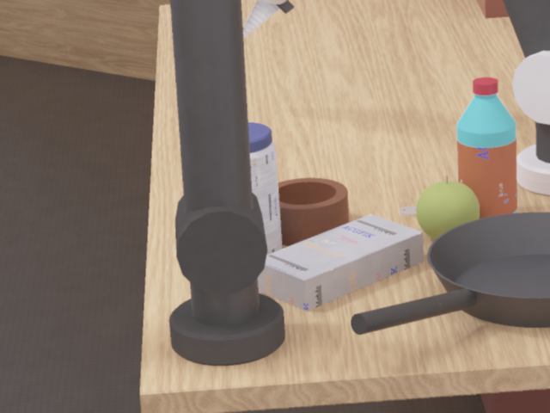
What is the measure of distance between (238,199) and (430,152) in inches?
25.39

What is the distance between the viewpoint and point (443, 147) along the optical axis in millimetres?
2592

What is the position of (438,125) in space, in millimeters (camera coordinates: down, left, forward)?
(-111, -224, 2676)

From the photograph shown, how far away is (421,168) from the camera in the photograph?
8.281 feet

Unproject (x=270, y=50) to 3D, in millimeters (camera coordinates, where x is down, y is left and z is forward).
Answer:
(-244, 7, 3053)

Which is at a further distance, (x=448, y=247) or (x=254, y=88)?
(x=254, y=88)

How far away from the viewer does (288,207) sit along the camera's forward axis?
90.20 inches

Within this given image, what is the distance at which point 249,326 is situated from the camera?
202.1 cm

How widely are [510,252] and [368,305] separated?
19.8 centimetres

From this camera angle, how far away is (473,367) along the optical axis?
77.93 inches

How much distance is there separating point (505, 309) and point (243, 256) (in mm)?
286

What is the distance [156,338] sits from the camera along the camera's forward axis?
2.09 m

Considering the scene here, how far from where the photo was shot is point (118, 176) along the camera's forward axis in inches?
188.85

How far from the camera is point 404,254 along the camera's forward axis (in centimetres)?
221.3

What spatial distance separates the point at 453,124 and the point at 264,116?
27.2 centimetres

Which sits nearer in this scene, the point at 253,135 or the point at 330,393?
the point at 330,393

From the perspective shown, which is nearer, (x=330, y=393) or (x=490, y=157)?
(x=330, y=393)
